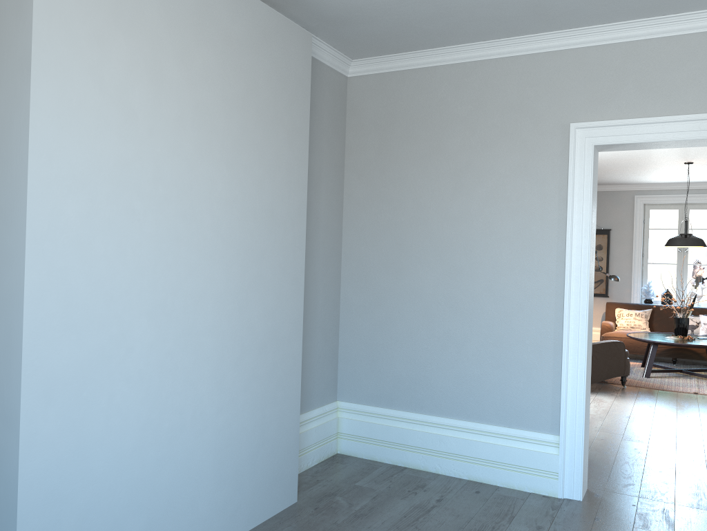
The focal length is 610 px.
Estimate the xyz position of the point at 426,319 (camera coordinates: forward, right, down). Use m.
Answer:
(4.04, 0.48, 0.38)

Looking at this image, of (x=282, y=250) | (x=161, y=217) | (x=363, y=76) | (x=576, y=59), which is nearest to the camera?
(x=161, y=217)

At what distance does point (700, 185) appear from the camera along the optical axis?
31.4ft

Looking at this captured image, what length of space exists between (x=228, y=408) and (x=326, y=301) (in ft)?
4.73

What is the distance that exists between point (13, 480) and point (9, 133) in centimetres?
112

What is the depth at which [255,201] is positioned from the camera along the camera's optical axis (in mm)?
2998

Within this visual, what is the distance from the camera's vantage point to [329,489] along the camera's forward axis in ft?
11.8

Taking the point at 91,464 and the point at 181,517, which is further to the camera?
the point at 181,517

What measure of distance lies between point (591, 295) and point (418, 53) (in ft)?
6.22

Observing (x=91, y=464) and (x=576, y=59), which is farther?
(x=576, y=59)

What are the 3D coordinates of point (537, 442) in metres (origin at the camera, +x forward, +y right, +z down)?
(3.67, 1.10, 1.09)

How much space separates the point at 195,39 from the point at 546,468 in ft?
9.87

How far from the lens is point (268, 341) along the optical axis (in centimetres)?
313

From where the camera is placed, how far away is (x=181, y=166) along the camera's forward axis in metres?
2.55

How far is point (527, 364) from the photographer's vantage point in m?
3.73

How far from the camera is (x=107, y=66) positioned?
7.25ft

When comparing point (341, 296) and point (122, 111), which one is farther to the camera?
point (341, 296)

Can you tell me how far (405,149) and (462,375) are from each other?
1.54 metres

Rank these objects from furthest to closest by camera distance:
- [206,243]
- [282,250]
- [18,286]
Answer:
[282,250]
[206,243]
[18,286]

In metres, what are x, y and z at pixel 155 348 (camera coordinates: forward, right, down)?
(2.45, -0.80, 0.35)

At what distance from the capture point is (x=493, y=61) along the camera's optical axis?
385 cm

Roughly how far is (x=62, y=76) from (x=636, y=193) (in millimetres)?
9770

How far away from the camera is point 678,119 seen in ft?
10.9
